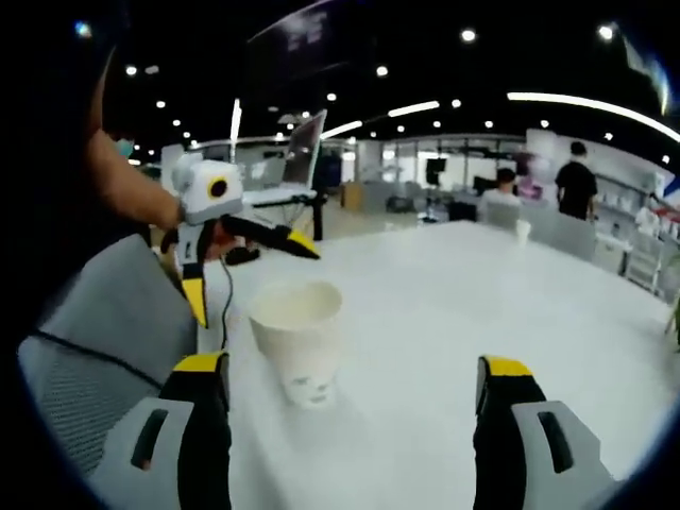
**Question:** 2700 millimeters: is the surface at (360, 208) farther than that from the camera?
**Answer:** yep

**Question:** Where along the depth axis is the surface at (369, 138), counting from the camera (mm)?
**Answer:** Roughly 5490 millimeters.

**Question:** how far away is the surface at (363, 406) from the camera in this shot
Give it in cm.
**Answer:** That's 18.4 centimeters.

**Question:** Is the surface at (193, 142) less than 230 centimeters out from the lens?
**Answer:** nope

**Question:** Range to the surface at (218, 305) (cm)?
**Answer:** Maybe 33.9 centimeters.

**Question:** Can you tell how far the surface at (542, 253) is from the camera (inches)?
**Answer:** Looks like 24.9 inches.

